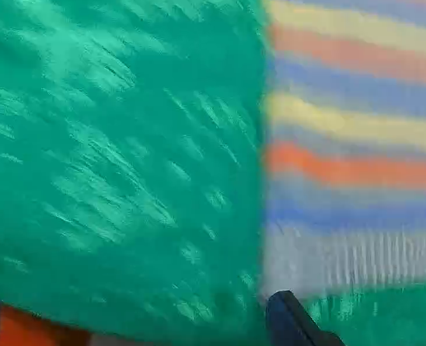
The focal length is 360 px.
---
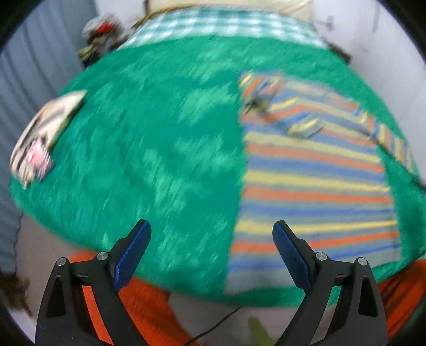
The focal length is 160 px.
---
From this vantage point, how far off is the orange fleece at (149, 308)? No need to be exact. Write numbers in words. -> Fifteen centimetres
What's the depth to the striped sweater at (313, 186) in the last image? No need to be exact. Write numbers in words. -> Twenty-three centimetres
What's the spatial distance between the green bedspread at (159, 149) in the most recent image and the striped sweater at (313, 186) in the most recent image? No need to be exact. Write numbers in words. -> Twenty-seven centimetres
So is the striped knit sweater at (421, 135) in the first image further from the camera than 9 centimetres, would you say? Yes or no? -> Yes
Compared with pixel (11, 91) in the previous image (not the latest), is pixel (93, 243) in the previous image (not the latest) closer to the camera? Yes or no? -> Yes
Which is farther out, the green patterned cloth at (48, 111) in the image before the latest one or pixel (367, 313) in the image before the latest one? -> The green patterned cloth at (48, 111) in the image before the latest one
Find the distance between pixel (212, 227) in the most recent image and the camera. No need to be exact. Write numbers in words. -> Twenty-one centimetres
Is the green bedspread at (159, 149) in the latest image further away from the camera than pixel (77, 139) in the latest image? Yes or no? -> No
